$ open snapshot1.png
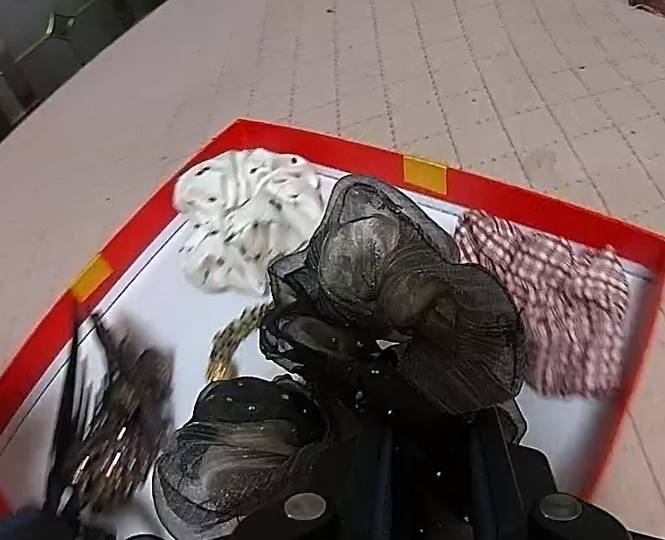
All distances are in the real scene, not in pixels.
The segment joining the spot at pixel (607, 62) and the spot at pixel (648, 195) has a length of fourteen centimetres.
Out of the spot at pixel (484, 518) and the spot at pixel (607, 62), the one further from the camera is the spot at pixel (607, 62).
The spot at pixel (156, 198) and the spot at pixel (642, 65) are thirty-four centimetres apart.
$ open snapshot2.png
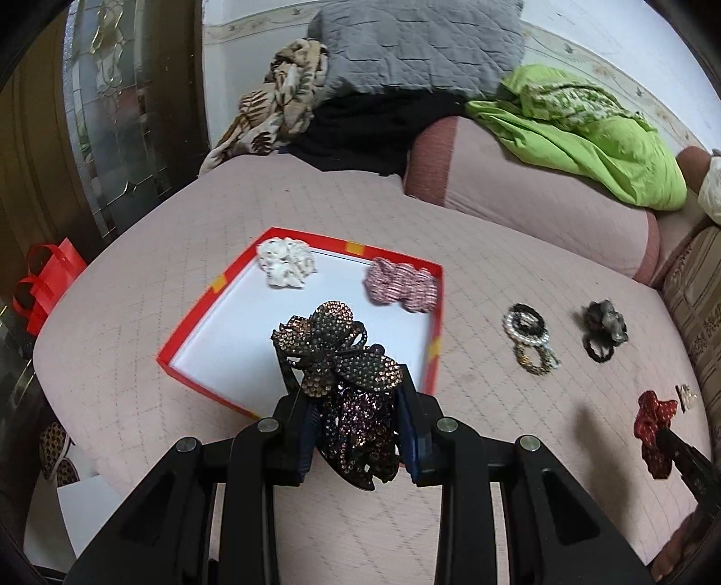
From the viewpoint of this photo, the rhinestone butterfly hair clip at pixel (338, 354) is eleven centimetres away.
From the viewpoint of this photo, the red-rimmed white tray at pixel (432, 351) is twenty-eight centimetres away.
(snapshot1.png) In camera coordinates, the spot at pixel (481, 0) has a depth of forty centimetres.
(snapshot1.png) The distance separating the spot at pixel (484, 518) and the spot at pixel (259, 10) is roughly fifty-three centimetres.
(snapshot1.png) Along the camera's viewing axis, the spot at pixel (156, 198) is thirty centimetres out.
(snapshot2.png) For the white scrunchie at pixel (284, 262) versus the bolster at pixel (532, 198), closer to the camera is the white scrunchie.
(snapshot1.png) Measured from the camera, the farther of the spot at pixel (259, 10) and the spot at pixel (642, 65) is the spot at pixel (259, 10).
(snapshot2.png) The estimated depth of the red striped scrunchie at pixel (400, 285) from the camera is thirty-three centimetres.
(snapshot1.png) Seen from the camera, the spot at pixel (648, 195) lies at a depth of twenty-five centimetres.
